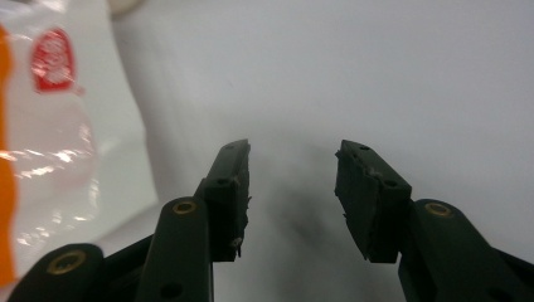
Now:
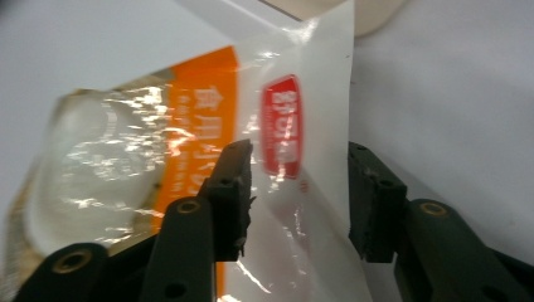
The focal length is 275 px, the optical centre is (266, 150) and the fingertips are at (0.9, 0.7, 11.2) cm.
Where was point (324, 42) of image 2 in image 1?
[81, 10]
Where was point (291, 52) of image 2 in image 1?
[54, 15]
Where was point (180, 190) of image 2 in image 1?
out of view
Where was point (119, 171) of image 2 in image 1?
out of view
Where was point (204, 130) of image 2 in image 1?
out of view
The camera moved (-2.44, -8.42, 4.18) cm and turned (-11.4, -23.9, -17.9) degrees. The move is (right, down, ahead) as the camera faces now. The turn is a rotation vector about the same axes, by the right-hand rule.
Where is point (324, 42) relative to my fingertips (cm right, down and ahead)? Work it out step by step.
In image 1: (81, 10)
Lens distortion: small
Without the rotation = (81, 10) rotated by (11.4, 23.9, 17.9) degrees = (259, -74)
Disparity in y = -74 − 42 = -116 px
Pixels from centre = -74 − 150 = -224 px
Depth = (focal length × move down − pixels from centre × move ahead) ÷ disparity = (275 × (-8.42) − (-224) × 4.18) ÷ (-116) = (-2315.5 − (-936.32)) ÷ (-116) = -1379.18 ÷ (-116) = 11.9 cm
Right of the camera = (x − centre x) × depth ÷ focal length = (324 − 266) × 11.9 ÷ 275 = 2.5 cm
Down from the camera = (y − centre y) × depth ÷ focal length = (42 − 150) × 11.9 ÷ 275 = -4.7 cm
Offset = (right, down, depth) − fingertips = (2.5, -4.7, 11.9) − (0.9, 0.7, 11.2) = (1.6, -5.4, 0.7) cm
Between the fingers? no
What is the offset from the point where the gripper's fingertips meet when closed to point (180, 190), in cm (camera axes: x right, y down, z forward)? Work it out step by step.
In image 1: out of view, so can't triangulate
Estimated depth ≈ 12.6 cm
Right of the camera = (x − centre x) × depth ÷ focal length = (180 − 266) × 12.6 ÷ 275 = -3.9 cm
Down from the camera = (y − centre y) × depth ÷ focal length = (190 − 150) × 12.6 ÷ 275 = 1.8 cm
Offset = (right, down, depth) − fingertips = (-3.9, 1.8, 12.6) − (0.9, 0.7, 11.2) = (-4.8, 1.1, 1.4) cm
Between the fingers? maybe
